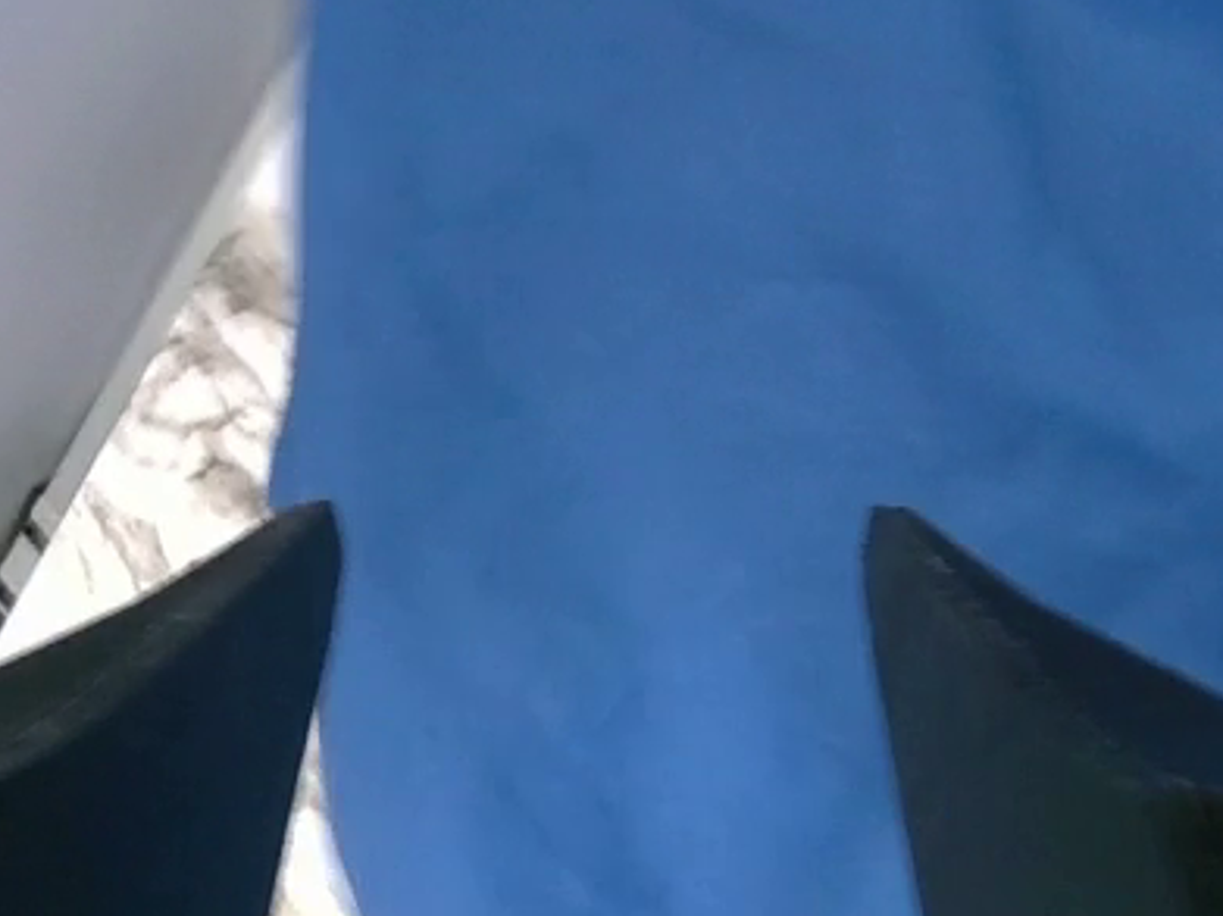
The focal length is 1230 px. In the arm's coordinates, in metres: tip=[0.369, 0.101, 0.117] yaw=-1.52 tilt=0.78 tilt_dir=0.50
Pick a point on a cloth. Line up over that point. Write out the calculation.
Cloth: at (1030, 79)
Spot straight below the gripper: (829, 385)
Offset right in the image ≈ 0.036 m
Offset up in the image ≈ 0.058 m
Image right, in the arm's axes = (cos(yaw), sin(yaw)) = (cos(-1.52), sin(-1.52)) = (0.051, -0.999)
Image up, in the arm's axes = (-sin(yaw), cos(yaw)) = (0.999, 0.051)
Move = offset right × image right + offset up × image up = 0.036 × (0.051, -0.999) + 0.058 × (0.999, 0.051) = (0.060, -0.033) m
Goal = tip + move = (0.369, 0.101) + (0.060, -0.033) = (0.429, 0.068) m
Distance to move = √(0.060² + (-0.033)²) = 0.068 m
Lined up already (within 0.02 m)? 0.068 ≥ 0.02, so no
